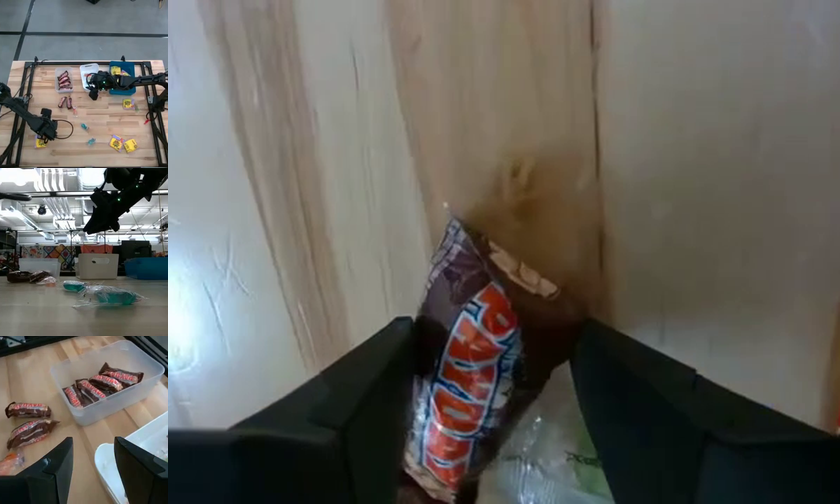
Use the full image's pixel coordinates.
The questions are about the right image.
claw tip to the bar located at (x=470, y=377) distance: 1.6 centimeters
